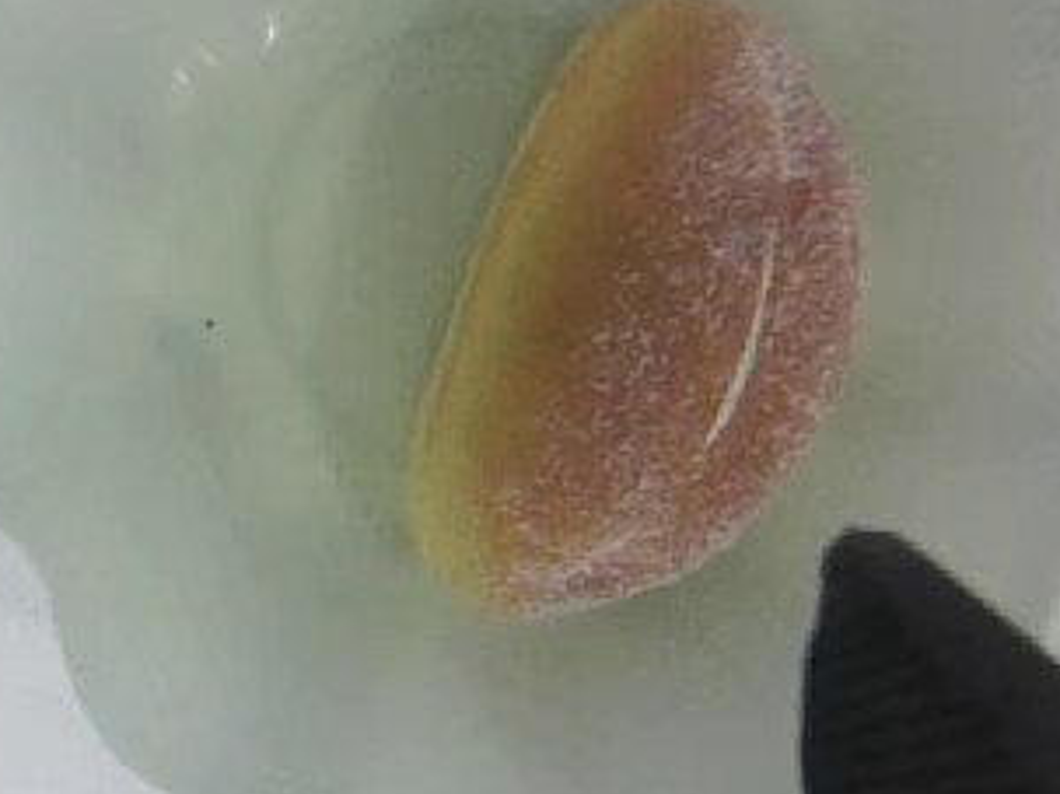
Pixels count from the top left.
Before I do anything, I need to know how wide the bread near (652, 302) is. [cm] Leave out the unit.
7
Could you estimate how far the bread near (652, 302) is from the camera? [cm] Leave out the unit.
27
